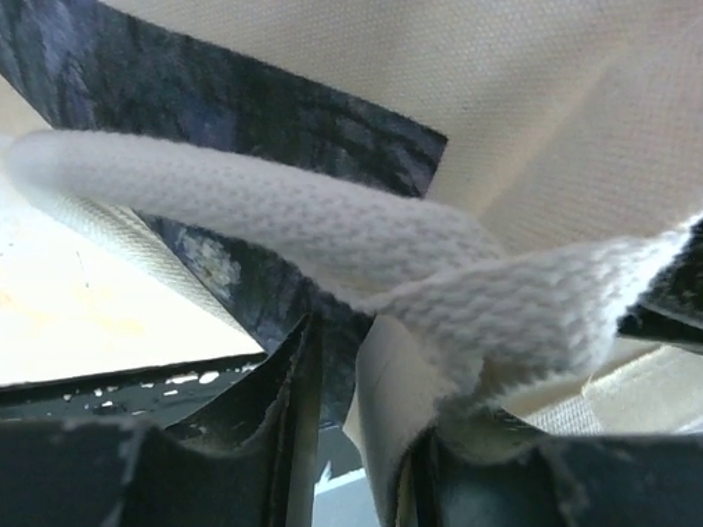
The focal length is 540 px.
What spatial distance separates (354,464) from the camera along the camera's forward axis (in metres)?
0.449

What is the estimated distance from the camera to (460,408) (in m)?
0.084

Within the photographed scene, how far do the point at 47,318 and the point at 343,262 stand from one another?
0.226 metres

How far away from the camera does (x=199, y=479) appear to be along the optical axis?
43mm

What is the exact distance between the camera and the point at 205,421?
3.18 inches

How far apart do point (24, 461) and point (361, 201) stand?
0.193 feet

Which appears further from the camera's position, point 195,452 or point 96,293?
point 96,293

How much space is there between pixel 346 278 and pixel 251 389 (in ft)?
0.092

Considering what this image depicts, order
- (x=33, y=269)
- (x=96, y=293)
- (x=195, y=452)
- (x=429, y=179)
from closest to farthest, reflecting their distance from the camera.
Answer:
1. (x=195, y=452)
2. (x=429, y=179)
3. (x=33, y=269)
4. (x=96, y=293)

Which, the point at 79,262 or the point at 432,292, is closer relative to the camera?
the point at 432,292

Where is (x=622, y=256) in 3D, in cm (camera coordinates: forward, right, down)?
(7.5, 3.8, -0.1)

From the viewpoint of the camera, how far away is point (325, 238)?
0.083 m

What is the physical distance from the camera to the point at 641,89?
0.254 ft

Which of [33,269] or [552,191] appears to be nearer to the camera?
[552,191]

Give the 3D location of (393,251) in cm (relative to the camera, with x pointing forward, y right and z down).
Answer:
(8.1, 0.6, -0.2)

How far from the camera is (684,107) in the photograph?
0.074 m

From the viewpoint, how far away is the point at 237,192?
86 millimetres

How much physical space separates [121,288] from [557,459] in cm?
27.4

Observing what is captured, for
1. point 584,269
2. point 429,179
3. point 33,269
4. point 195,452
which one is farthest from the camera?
point 33,269

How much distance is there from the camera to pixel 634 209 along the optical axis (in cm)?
7.6

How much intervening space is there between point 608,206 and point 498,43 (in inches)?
1.21

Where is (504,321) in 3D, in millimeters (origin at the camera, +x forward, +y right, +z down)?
(78, 22, 8)
